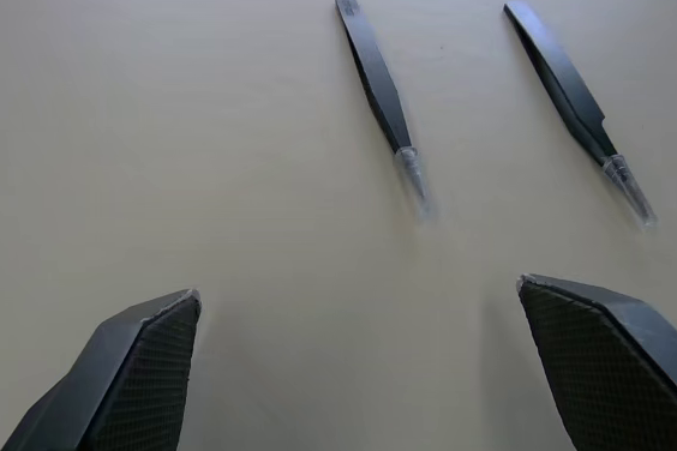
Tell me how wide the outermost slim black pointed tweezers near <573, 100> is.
1.2 centimeters
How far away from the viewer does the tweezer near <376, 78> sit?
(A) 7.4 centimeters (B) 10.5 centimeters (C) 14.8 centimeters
(C) 14.8 centimeters
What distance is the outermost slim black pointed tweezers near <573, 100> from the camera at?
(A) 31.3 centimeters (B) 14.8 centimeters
(B) 14.8 centimeters
